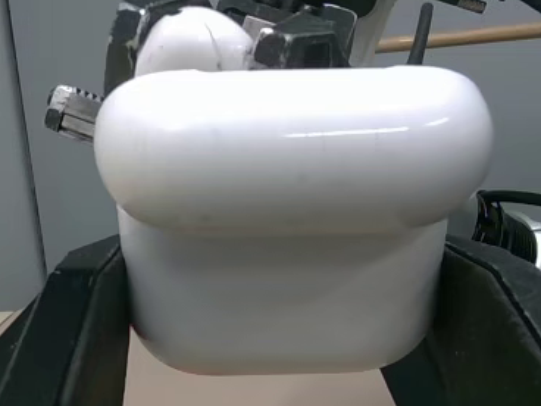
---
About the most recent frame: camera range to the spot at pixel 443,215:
8 cm.
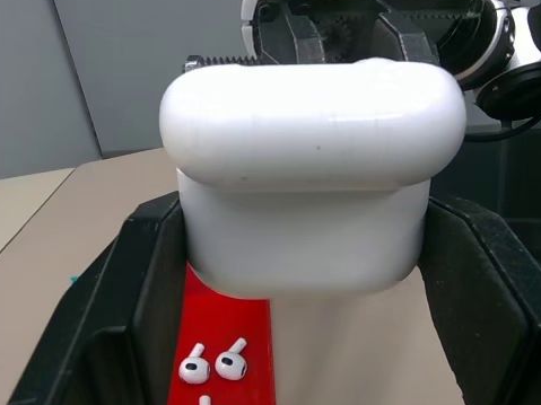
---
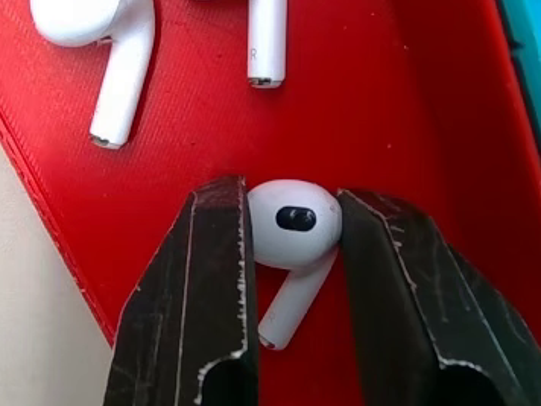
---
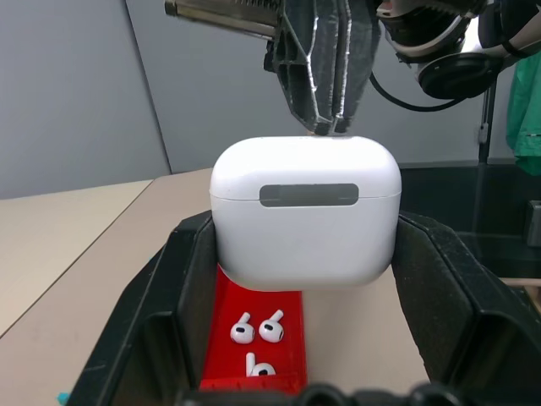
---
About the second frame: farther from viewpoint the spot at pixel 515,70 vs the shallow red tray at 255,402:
The spot at pixel 515,70.
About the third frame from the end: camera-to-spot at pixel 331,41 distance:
16 cm.
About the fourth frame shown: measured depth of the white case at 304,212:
8 cm.
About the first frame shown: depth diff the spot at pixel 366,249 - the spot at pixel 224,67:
-3 cm.
